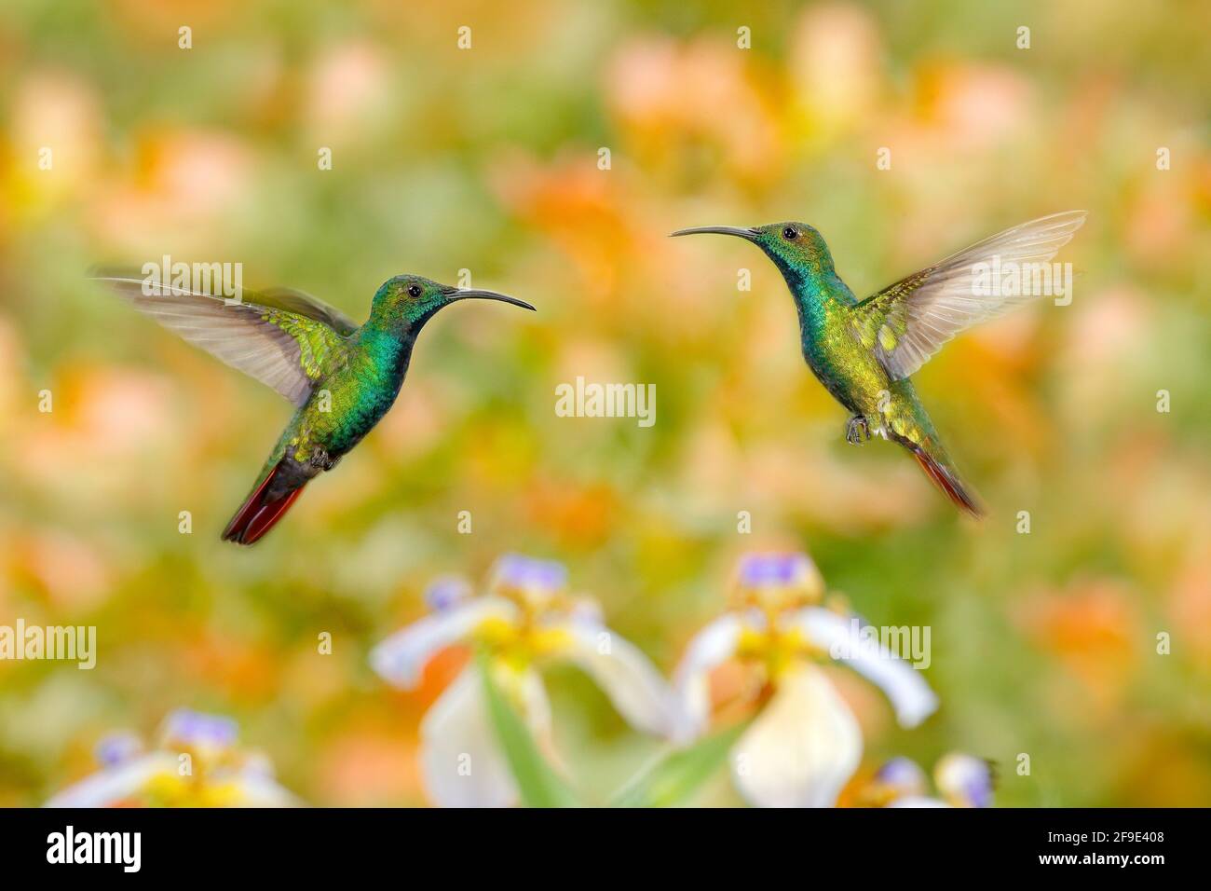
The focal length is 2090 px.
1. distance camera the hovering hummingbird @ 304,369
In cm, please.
62.3 centimeters
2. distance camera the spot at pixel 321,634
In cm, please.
84.3 centimeters
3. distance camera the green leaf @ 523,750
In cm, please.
55.4 centimeters
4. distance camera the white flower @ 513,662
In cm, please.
65.4 centimeters
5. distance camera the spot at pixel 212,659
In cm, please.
84.3 centimeters
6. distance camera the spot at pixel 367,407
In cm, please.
60.0 centimeters
